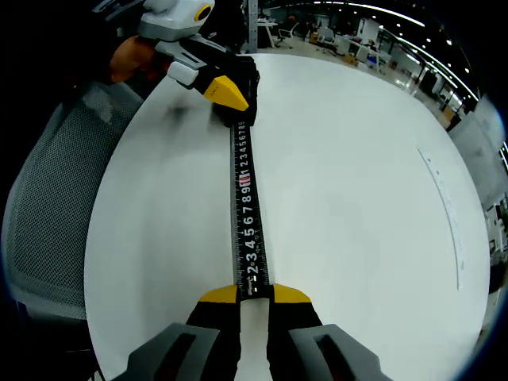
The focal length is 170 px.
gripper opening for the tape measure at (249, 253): 2.2 cm
